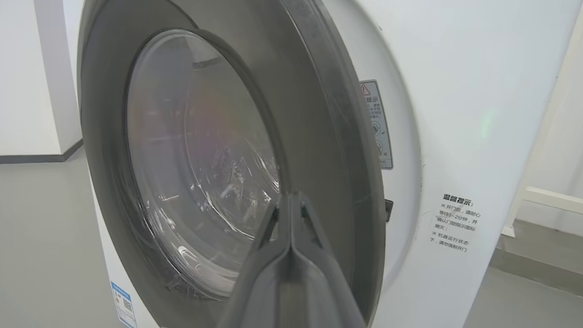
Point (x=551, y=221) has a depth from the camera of 112 cm.
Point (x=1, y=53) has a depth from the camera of 159 cm.
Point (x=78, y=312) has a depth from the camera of 71 cm.
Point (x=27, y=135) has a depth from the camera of 172 cm.
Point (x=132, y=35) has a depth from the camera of 33 cm.
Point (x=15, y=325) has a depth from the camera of 66 cm.
